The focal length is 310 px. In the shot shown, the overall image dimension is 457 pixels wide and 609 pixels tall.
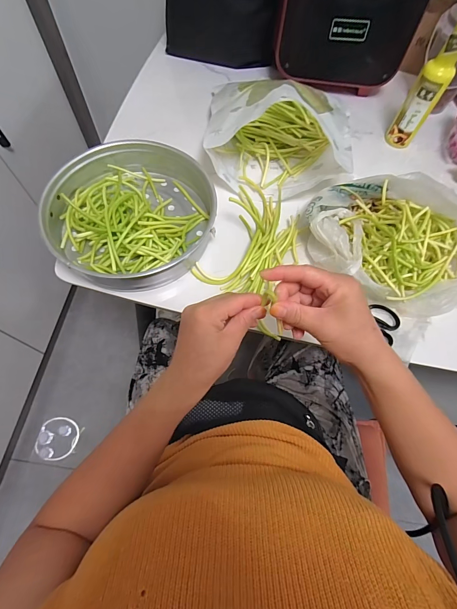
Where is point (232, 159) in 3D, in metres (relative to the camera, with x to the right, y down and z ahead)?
(0.008, -0.270, 0.576)

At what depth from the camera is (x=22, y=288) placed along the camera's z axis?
91.7 cm

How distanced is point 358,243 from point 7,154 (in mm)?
887

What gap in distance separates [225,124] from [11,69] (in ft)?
2.203

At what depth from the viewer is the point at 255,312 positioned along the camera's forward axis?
32.0cm

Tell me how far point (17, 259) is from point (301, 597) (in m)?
0.994

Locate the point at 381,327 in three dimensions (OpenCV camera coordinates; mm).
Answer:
(231, 34, 463)

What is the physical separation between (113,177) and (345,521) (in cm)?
58.3

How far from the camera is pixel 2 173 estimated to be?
787 millimetres

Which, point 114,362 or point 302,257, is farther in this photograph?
point 114,362

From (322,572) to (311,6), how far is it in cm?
81.7

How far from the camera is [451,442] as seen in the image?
0.948 ft

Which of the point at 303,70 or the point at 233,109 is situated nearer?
the point at 233,109

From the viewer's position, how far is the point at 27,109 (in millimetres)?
842

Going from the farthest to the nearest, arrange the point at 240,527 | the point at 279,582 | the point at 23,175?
the point at 23,175, the point at 240,527, the point at 279,582

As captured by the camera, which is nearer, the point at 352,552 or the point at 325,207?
the point at 352,552

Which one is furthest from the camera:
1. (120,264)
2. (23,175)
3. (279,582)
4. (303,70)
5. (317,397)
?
(23,175)

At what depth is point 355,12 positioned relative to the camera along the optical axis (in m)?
0.567

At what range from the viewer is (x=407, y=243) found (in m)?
0.451

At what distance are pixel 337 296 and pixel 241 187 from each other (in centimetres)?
35.3

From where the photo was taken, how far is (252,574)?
7.71 inches

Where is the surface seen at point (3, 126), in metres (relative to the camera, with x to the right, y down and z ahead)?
(-0.563, -0.446, 0.770)

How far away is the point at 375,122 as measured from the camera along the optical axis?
67.1cm
